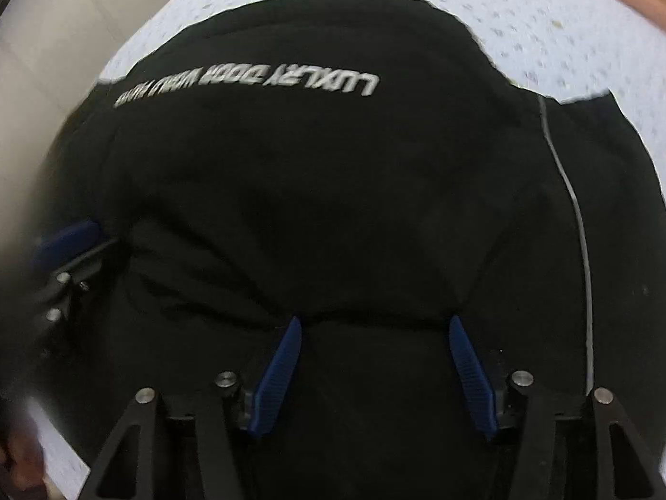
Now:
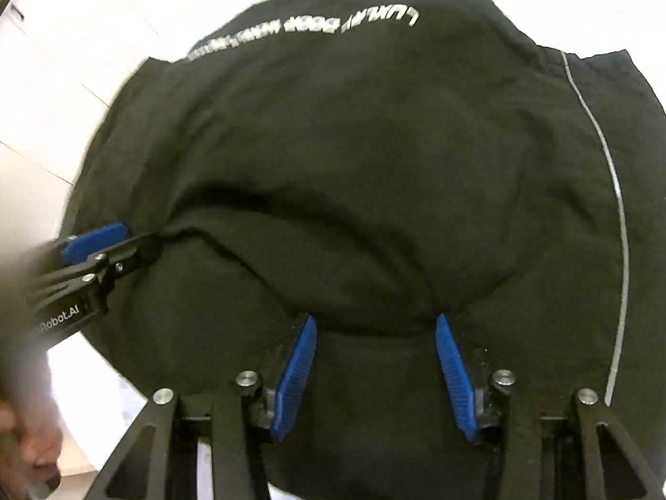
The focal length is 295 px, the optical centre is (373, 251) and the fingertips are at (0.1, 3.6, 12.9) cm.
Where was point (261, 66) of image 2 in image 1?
[213, 102]
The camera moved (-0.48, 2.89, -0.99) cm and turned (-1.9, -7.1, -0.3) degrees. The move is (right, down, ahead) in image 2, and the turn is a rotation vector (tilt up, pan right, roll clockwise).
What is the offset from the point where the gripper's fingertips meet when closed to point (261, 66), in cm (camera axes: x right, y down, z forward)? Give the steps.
In image 1: (213, 102)
Lens distortion: too large to triangulate
Depth ≈ 12.3 cm
Right of the camera ≈ -5.8 cm
Down from the camera ≈ -9.6 cm
Offset = (right, down, depth) − fingertips = (-5.8, -9.6, 12.3) − (0.1, 3.6, 12.9) = (-5.9, -13.2, -0.6) cm
Between the fingers? no
